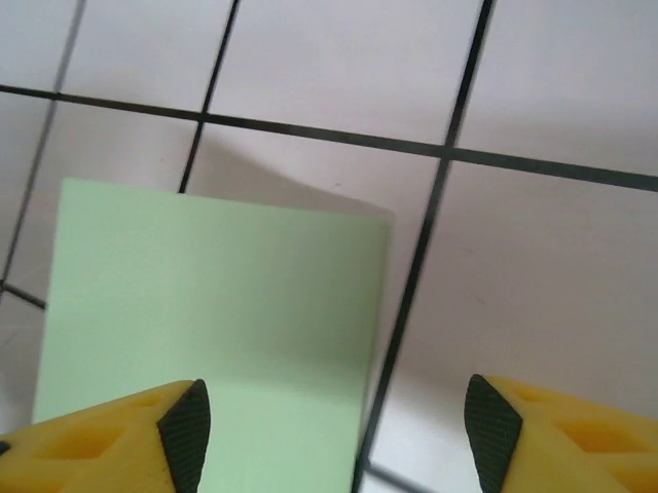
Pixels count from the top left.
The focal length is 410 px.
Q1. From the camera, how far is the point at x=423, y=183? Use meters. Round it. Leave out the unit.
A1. 0.13

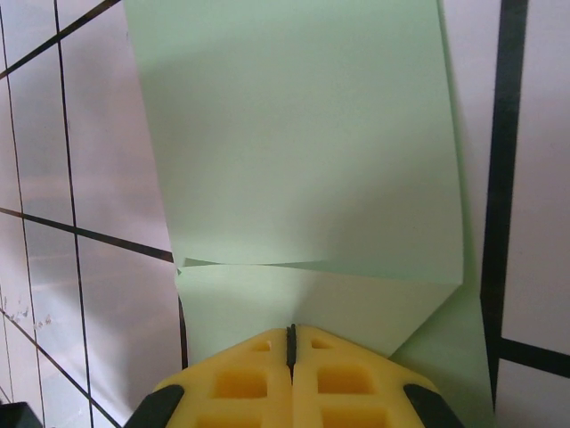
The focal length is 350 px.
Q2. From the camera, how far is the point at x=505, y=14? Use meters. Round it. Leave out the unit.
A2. 0.06

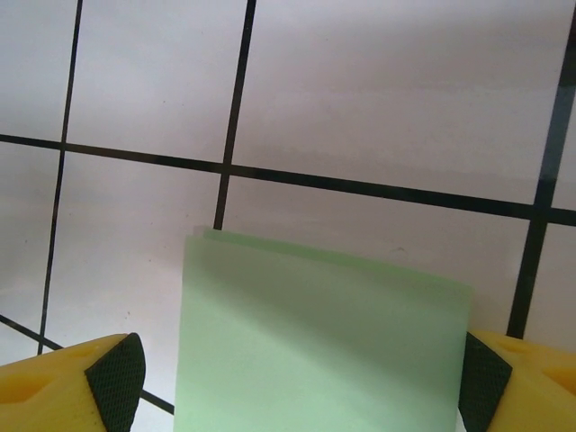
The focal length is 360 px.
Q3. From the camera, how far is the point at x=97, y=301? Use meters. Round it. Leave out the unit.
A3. 0.16

